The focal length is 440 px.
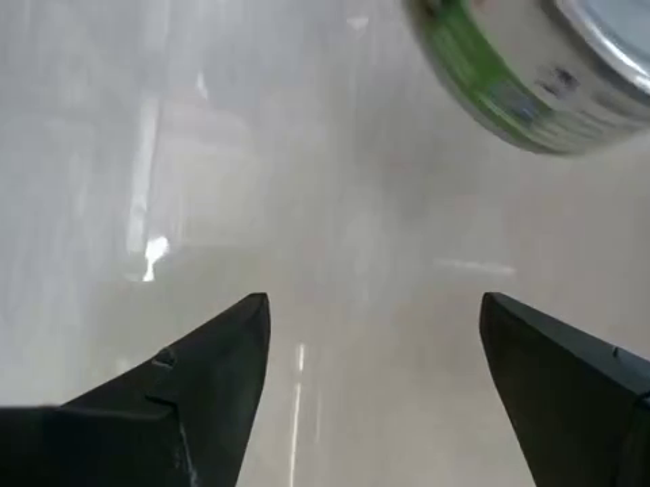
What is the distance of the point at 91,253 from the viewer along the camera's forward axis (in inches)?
8.27

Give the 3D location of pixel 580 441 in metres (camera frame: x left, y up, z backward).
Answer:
(-0.042, -0.033, -0.070)

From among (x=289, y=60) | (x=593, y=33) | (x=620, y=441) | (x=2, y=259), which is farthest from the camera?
(x=289, y=60)

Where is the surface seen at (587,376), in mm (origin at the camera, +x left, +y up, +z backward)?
(-41, -21, -67)

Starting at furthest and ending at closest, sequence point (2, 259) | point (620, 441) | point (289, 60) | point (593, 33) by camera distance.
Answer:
point (289, 60), point (2, 259), point (593, 33), point (620, 441)

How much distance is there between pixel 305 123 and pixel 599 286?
0.708ft

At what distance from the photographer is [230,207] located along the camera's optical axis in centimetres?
22.6

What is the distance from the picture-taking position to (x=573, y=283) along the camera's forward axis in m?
0.275

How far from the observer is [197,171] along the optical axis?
0.223m

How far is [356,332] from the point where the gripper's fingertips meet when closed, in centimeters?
13.3

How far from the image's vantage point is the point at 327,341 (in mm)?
234

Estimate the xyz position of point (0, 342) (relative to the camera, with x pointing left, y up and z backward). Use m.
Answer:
(0.143, -0.044, -0.199)

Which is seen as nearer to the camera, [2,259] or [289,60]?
[2,259]

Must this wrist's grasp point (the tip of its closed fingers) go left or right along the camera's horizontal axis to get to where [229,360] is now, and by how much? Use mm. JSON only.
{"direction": "left", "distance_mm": 31}

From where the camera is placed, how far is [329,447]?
23.2 centimetres

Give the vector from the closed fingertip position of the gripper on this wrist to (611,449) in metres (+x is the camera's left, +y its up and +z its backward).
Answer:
(-0.027, -0.012, 0.046)

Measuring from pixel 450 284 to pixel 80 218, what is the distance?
0.196 m

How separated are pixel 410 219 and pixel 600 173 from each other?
143 mm

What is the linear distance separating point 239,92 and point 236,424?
18.9 centimetres

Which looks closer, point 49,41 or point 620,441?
point 620,441

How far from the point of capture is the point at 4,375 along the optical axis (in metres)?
0.199

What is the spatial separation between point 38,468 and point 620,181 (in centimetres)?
34.3

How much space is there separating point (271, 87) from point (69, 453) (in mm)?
222

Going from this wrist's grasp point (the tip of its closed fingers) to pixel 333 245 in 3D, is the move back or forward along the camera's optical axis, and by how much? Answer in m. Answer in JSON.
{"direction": "forward", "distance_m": 0.129}

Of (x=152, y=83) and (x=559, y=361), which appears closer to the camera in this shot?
(x=559, y=361)

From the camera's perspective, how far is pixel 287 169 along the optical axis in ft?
0.769

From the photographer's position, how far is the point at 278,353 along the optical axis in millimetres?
228
